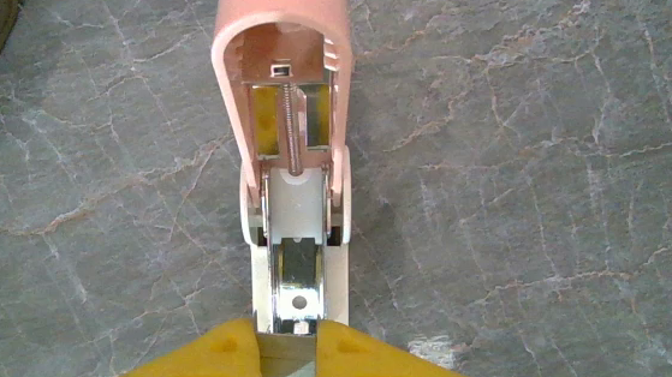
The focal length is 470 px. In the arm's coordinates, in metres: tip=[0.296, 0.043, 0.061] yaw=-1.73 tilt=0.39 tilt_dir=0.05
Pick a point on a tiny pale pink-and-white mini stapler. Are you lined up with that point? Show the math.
Tiny pale pink-and-white mini stapler: pixel (280, 41)
Going straight down, the gripper lands at: (294, 346)
Error right in the image ≈ -0.001 m
Error up in the image ≈ 0.057 m
Image right, in the arm's axes = (cos(yaw), sin(yaw)) = (cos(-1.73), sin(-1.73)) = (-0.159, -0.987)
Image up, in the arm's axes = (-sin(yaw), cos(yaw)) = (0.987, -0.159)
Move = error right × image right + error up × image up = -0.001 × (-0.159, -0.987) + 0.057 × (0.987, -0.159) = (0.056, -0.008) m
New position = tip + move = (0.296, 0.043) + (0.056, -0.008) = (0.352, 0.035) m
Distance to move = √(0.056² + (-0.008)²) = 0.057 m
Lined up (within 0.02 m)? 0.057 ≥ 0.02, so no
